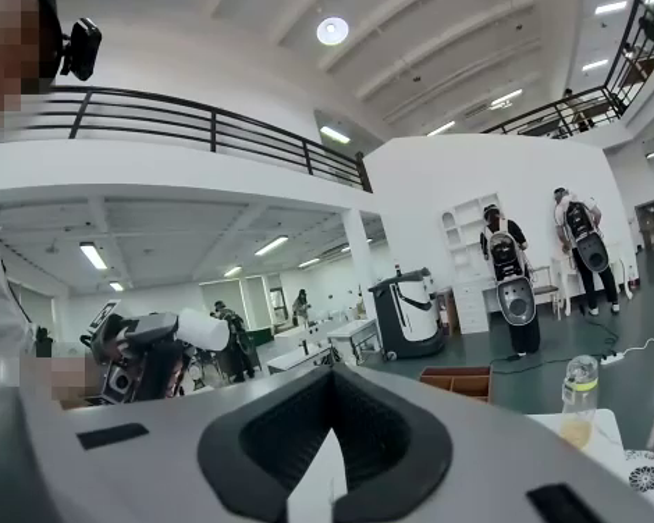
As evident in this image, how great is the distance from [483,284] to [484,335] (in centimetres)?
67.5

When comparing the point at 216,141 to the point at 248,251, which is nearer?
the point at 216,141

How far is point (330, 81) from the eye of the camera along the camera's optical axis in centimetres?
435.9

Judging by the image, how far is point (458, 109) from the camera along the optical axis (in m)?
5.288

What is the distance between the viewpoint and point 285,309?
774.6 centimetres

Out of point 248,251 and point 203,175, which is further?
point 248,251

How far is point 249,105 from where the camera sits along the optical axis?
2.791m

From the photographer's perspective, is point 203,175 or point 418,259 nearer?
point 203,175

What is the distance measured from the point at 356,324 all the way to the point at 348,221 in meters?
1.645

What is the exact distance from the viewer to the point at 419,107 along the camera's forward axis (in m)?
5.553

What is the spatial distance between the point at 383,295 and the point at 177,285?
20.771 ft

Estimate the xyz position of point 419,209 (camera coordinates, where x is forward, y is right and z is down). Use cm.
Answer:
(339.2, 159.3, -90.7)

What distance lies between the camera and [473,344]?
216.2cm

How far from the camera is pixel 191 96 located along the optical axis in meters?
2.151

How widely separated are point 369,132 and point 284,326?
696.2cm

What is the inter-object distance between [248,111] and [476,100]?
6.885 metres

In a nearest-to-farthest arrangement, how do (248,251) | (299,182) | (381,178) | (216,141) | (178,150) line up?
(178,150) < (216,141) < (299,182) < (381,178) < (248,251)

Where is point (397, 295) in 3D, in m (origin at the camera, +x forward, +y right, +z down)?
(2.473, 0.859, 0.418)

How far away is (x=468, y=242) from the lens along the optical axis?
2.833 metres

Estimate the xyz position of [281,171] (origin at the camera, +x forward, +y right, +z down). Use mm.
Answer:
(2538, -579, -1143)

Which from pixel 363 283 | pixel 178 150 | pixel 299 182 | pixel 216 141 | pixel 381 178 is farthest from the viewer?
pixel 381 178

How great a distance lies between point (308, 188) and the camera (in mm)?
2800

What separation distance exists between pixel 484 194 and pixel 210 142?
12.311 feet
